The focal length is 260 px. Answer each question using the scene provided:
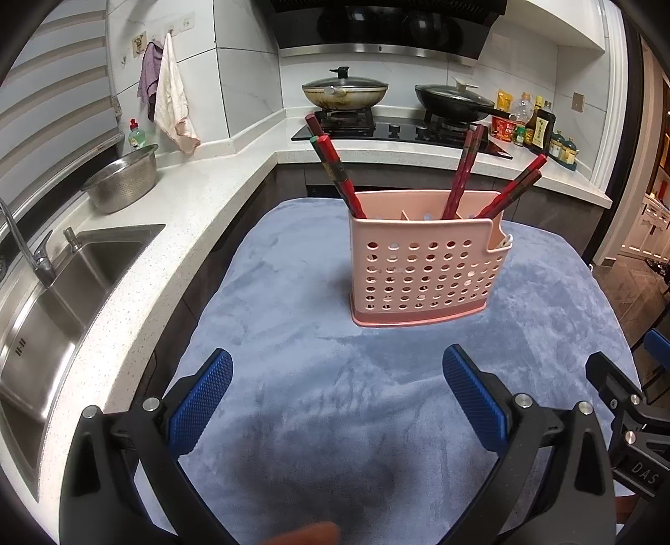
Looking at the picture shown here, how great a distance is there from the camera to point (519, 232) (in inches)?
17.26

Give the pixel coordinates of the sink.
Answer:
(62, 284)

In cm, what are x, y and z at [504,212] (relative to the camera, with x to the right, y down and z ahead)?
(58.4, -20.6, 73.6)

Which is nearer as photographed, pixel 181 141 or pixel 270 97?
pixel 181 141

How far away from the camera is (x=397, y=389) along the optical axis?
0.793 feet

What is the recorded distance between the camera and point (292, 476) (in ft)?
0.58

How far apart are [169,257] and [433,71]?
1272mm

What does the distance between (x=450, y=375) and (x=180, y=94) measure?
0.87 m

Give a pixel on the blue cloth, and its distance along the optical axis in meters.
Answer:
[292, 336], 0.300 meters

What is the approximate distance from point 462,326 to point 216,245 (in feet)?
1.38

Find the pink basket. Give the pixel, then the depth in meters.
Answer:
(427, 268), 0.250 meters

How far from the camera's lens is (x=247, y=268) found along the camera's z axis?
0.40 metres

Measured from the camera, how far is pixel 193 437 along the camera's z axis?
67mm

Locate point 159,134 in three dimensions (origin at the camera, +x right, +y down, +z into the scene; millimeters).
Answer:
(-600, -469, 634)

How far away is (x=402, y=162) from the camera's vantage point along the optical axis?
0.67 meters

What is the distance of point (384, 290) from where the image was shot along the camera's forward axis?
269 millimetres

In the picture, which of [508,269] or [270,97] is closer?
[508,269]

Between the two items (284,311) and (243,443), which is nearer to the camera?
(243,443)

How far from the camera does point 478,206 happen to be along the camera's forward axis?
0.27 metres

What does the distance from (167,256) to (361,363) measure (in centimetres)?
33.0
